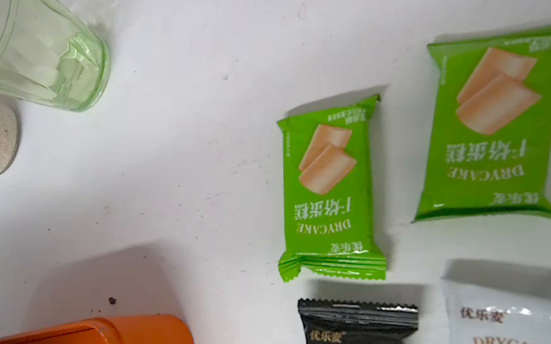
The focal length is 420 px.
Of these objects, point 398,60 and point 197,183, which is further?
point 197,183

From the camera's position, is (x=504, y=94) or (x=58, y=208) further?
(x=58, y=208)

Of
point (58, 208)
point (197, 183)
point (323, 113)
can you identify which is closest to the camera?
point (323, 113)

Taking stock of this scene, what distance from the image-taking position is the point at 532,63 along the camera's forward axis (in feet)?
0.598

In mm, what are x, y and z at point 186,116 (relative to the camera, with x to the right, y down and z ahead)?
(-57, -31, 276)

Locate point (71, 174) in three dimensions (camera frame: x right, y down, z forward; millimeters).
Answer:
(-153, 3, 312)

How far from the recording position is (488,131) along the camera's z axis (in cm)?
18.3

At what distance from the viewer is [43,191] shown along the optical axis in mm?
323

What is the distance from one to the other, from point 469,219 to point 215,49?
17.5 cm

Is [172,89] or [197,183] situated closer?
[197,183]

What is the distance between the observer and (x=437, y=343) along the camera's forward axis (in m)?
0.182

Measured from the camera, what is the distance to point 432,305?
0.187 m

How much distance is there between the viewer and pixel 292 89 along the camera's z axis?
0.806 ft

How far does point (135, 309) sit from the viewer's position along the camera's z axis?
0.258 meters

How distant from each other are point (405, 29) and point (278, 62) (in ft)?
0.225

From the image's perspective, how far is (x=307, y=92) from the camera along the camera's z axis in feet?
0.792

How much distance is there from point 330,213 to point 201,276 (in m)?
0.089

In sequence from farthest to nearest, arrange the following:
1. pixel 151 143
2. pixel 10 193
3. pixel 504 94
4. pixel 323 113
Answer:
1. pixel 10 193
2. pixel 151 143
3. pixel 323 113
4. pixel 504 94

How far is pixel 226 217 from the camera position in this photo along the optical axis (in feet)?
0.805

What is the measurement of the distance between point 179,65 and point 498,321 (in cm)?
22.7

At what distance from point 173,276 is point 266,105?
110 millimetres

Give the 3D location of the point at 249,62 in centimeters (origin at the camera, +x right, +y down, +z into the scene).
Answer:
(-1.6, -5.8, 26.3)

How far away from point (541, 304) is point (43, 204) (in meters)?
0.324
